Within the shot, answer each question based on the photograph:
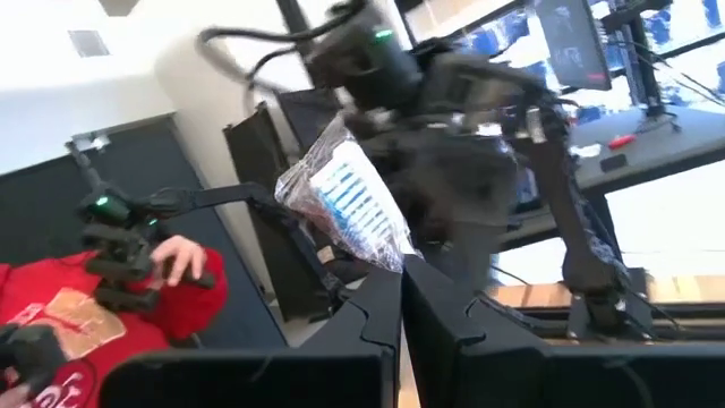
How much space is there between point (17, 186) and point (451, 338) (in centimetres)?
208.0

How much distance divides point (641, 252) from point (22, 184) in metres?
2.201

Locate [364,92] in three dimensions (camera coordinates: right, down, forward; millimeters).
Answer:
(-4, -79, 260)

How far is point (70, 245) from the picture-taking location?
63.22 inches

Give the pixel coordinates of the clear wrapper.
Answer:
(383, 246)

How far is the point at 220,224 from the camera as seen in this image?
7.551 ft

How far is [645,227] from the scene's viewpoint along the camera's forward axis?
0.874 metres

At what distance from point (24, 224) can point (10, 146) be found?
1.281 meters

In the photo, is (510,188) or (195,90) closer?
(510,188)

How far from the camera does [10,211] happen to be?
147.4 centimetres

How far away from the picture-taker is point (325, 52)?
0.810ft

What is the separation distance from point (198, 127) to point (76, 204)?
187.4cm

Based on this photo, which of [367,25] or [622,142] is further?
[622,142]

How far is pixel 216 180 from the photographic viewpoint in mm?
3494

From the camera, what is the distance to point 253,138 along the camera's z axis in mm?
3072

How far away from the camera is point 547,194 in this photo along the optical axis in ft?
1.810

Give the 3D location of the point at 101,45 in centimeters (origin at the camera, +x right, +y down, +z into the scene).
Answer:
(-219.6, -128.5, 295.2)
